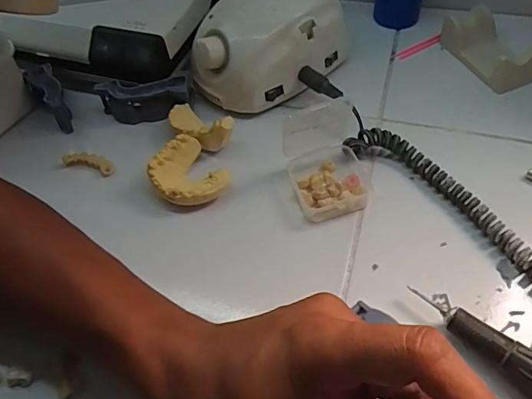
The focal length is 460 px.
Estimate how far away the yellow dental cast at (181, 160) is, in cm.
36.9
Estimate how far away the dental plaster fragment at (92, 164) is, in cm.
41.1
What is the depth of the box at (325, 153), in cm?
36.3
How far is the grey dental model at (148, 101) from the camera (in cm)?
44.2
